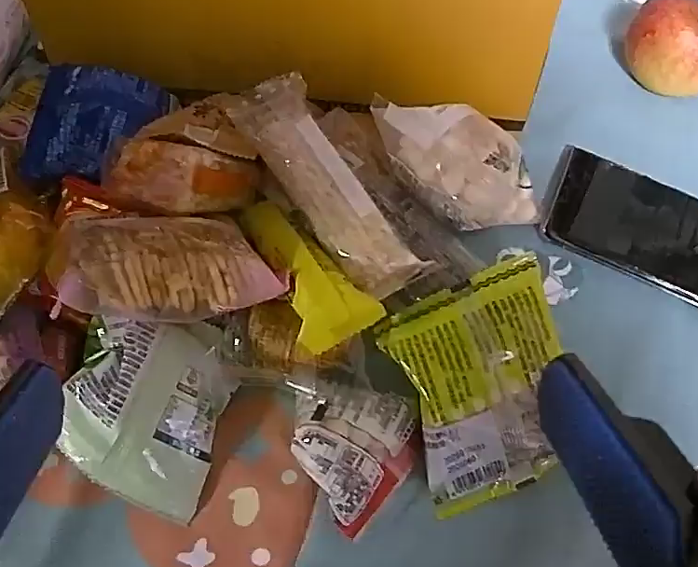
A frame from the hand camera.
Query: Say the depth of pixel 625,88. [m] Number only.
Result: 0.370
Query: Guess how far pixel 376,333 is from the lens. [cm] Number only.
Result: 26.6
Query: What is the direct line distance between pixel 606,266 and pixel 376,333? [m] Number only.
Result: 0.142
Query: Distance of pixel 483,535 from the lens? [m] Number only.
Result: 0.241
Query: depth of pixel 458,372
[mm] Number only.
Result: 243
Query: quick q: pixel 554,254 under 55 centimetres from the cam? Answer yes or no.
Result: yes
